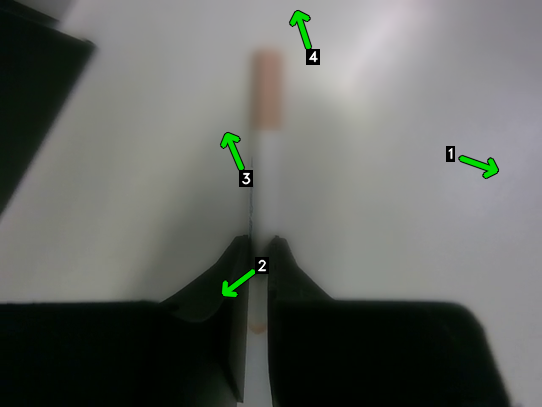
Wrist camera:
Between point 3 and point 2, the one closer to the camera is point 2.
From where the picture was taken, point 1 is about 134mm away.
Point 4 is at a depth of 126mm.
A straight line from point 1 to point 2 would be 121mm long.
